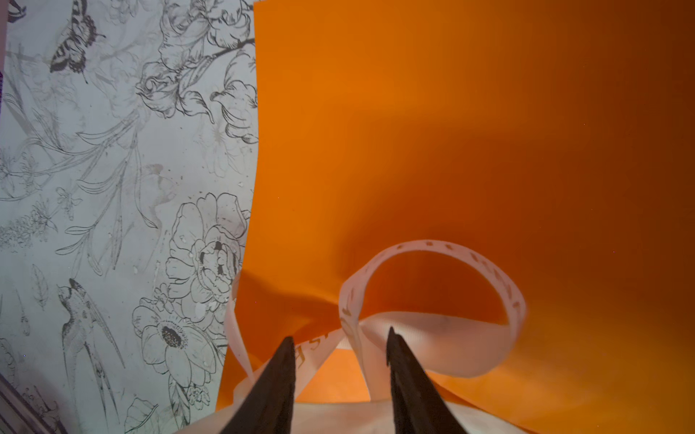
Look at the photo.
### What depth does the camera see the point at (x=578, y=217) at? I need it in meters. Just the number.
0.113

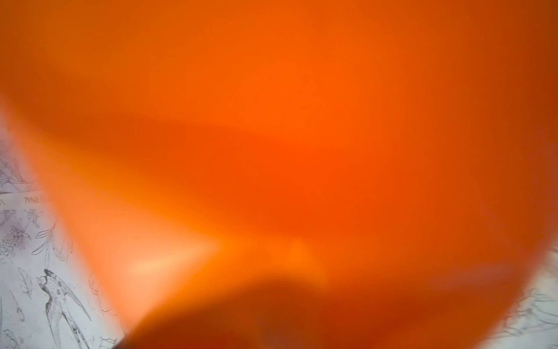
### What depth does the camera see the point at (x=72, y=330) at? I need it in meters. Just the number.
0.275

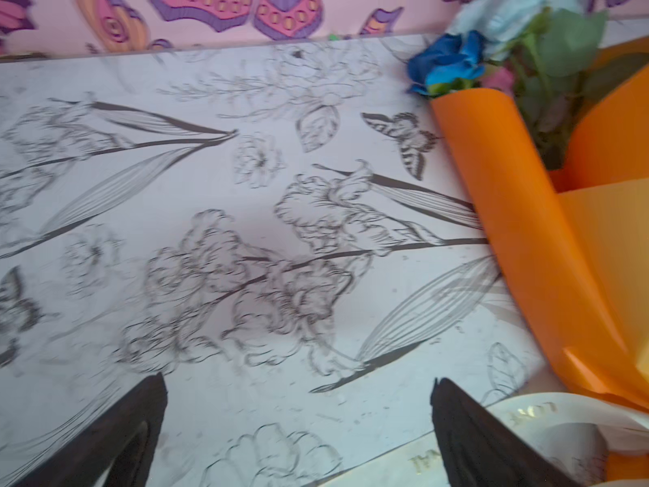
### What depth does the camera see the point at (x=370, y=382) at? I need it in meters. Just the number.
0.218

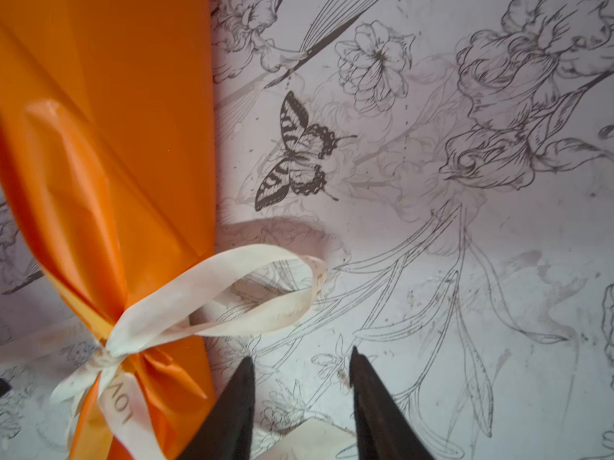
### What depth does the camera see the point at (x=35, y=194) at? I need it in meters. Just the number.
0.130

